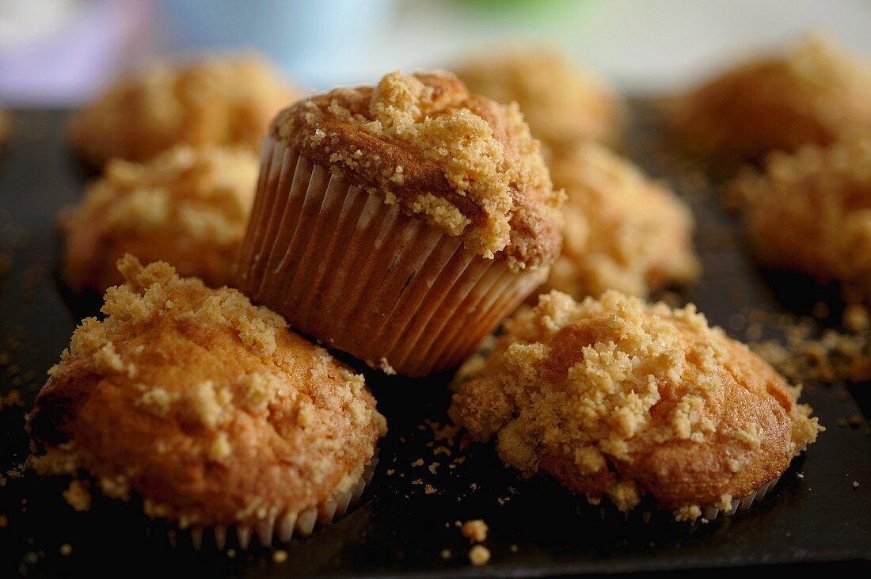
Tell me if the white paper liner at x=369, y=270 is nearer to the camera than 17 centimeters. Yes or no?
Answer:
No.
How much farther from the viewer is the spot at x=862, y=327 than the spot at x=845, y=474? [cm]
Answer:
Looks like 6.1 centimeters.
What's the depth of the muffin at x=635, y=405 in this frame? [cm]
Answer:
27.0 centimeters.
Estimate, in the real 3D scene, the distance from the white paper liner at x=369, y=270 to the muffin at x=635, y=405. [cm]
Answer:
6.2 centimeters or so.
